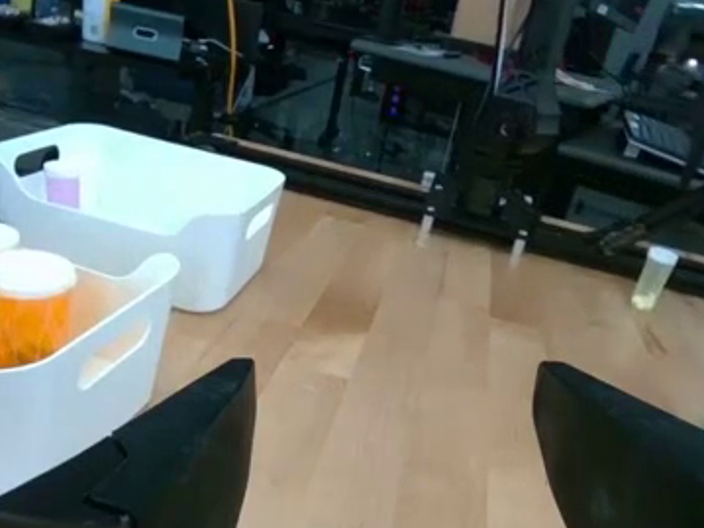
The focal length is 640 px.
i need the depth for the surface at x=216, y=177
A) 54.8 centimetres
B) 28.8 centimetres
A
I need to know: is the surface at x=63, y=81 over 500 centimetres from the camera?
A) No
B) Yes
A
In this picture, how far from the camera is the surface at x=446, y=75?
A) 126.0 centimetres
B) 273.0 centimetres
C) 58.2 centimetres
A
